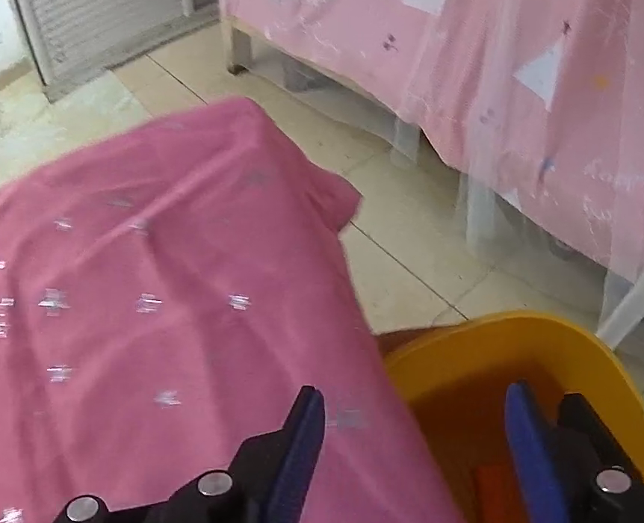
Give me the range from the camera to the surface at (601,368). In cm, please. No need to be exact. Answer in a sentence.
I'd estimate 29 cm.

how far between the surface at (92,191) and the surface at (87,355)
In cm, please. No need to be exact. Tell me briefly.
Best guess: 10 cm.

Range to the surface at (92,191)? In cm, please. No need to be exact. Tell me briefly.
24 cm, roughly.

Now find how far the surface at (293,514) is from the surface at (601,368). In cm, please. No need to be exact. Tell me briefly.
Straight line: 29 cm.

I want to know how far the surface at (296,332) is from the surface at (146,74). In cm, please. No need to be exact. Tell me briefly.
Close to 196 cm.

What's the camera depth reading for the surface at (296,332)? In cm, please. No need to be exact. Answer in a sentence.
It's about 18 cm away.

